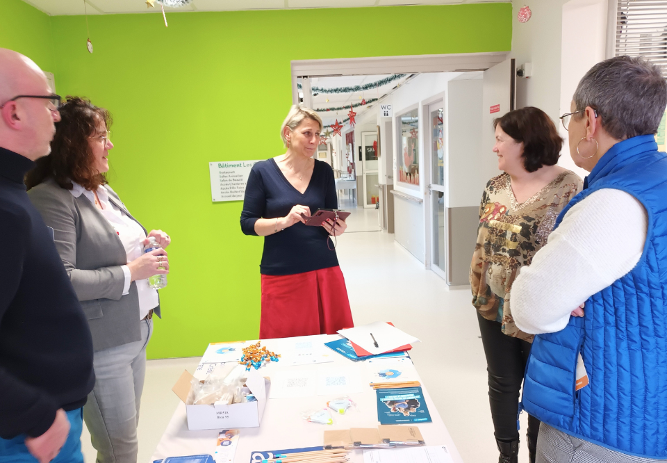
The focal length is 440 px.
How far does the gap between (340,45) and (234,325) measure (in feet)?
7.90

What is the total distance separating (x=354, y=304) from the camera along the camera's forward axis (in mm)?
4766

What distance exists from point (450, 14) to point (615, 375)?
3.18m

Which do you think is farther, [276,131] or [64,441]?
[276,131]

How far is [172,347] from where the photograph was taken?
3633 mm

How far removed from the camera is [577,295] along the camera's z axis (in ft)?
3.16

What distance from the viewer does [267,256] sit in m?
2.23

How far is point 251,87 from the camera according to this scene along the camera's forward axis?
136 inches

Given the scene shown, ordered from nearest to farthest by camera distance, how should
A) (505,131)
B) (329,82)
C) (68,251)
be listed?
(68,251), (505,131), (329,82)

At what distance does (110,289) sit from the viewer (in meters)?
1.52

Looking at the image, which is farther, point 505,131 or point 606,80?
point 505,131

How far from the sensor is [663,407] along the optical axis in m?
1.00

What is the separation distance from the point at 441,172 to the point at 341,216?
3.76 m

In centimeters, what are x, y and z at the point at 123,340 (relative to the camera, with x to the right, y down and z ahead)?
(-76, 40, 159)

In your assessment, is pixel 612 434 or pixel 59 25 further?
pixel 59 25

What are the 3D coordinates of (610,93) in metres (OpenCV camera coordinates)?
(0.66, -0.33, 1.04)

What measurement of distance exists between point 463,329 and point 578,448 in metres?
2.99

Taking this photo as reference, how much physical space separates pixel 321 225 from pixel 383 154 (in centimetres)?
692

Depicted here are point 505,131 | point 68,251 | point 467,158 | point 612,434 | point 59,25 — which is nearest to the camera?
point 612,434

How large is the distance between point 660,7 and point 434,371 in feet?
9.17

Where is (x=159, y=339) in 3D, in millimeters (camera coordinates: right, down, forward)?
(-1429, 887, 3609)

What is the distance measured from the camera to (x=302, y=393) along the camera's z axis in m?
1.43

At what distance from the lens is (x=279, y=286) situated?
7.18 feet
